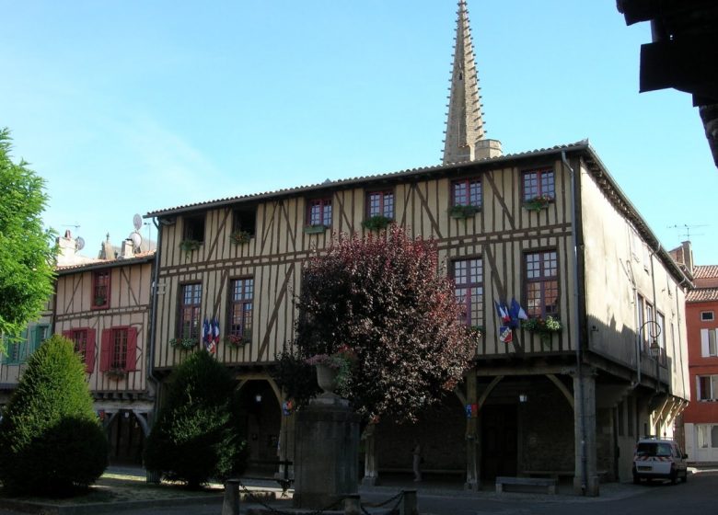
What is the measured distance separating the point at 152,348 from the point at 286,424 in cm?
551

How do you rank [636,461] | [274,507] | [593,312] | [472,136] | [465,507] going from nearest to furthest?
[274,507], [465,507], [593,312], [636,461], [472,136]

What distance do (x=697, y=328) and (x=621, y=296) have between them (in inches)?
888

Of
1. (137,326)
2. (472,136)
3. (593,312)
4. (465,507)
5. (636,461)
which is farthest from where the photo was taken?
(472,136)

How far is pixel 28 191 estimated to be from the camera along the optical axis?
2267cm

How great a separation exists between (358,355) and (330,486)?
17.6ft

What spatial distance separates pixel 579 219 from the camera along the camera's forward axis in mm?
20375

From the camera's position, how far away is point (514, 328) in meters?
20.5

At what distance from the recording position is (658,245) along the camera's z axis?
1166 inches

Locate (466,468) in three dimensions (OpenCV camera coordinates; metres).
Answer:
(3.11, 6.13, 23.59)

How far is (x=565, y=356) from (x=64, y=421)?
38.5 feet

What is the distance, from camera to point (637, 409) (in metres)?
28.8

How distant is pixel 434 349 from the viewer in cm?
1822

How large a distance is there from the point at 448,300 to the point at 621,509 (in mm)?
5941

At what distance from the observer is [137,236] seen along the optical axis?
36.3 metres

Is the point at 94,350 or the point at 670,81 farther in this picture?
the point at 94,350

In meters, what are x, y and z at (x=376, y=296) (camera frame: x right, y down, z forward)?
(0.40, 0.87, 18.05)

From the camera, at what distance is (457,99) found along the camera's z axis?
48.0m

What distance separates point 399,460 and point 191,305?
8.34 meters

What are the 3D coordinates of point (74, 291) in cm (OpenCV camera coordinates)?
(-1100, 130, 3141)

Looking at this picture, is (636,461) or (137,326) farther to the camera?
(137,326)

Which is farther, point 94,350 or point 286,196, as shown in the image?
point 94,350

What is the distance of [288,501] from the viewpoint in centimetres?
1584
